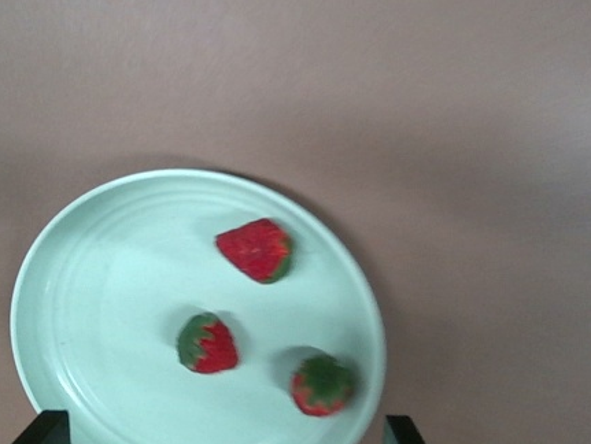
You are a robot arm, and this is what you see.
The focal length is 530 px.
Query: How far into the scene is the plate at <107, 307>, counting from the camera? A rough figure will do.
Result: 12in
Query: Please tell me the depth of the surface at <399, 104> as seen from the camera. A rough figure will do.
Result: 10in
Query: I'd like to know the distance between the plate at <107, 307> and the surface at <399, 104>. A rough figure will do.
Result: 8in
Query: Estimate depth: the surface at <551, 243>. A rough figure will do.
Result: 11in
Query: Tell me the distance between the camera and the surface at <136, 154>. A rough figure will do.
Result: 11in
Query: Depth to the surface at <505, 369>, please. A rough figure will do.
Result: 12in
Query: What's the straight distance from the surface at <229, 392> over to the surface at <505, 369>? A rough figure will do.
Result: 6in
Query: From the camera, how far is the surface at <71, 189>? A rough figure will do.
Result: 11in
